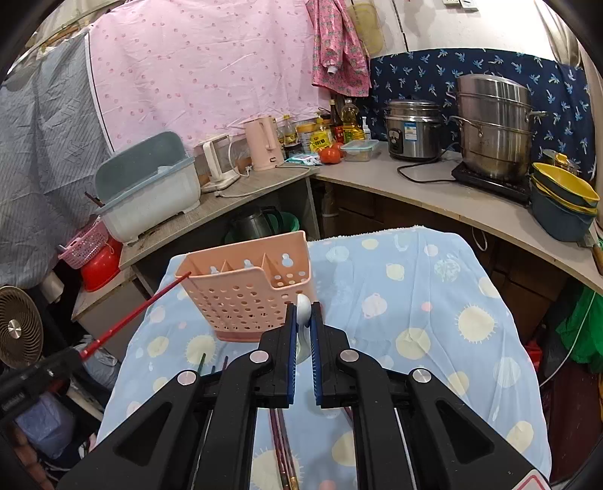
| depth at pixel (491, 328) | 10in |
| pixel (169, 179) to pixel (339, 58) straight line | 39in |
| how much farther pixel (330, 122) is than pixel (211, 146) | 11in |
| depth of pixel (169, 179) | 26in |
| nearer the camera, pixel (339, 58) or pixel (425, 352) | pixel (425, 352) |
